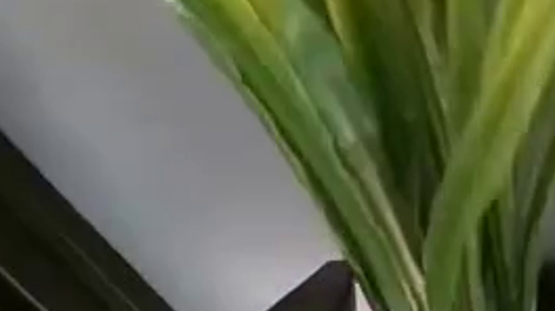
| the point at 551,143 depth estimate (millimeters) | 89 |
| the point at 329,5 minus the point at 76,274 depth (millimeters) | -37 |
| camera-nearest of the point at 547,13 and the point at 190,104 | point at 547,13 |
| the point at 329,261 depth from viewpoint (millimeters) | 106 |
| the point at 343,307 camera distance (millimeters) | 87 |
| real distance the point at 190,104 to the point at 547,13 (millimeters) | 53 |
